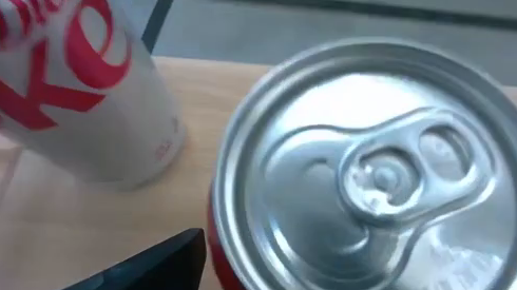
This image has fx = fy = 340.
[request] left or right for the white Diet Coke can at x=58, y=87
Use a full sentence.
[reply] The side of the gripper that the white Diet Coke can at x=58, y=87 is on is the left.
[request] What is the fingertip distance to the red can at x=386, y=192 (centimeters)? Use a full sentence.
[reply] The red can at x=386, y=192 sits 4.6cm from the gripper's fingertips.
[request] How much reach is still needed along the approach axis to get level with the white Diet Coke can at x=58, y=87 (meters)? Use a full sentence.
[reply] The white Diet Coke can at x=58, y=87 lies ahead of the gripper tips, along the gripper axis, by 0.012m.
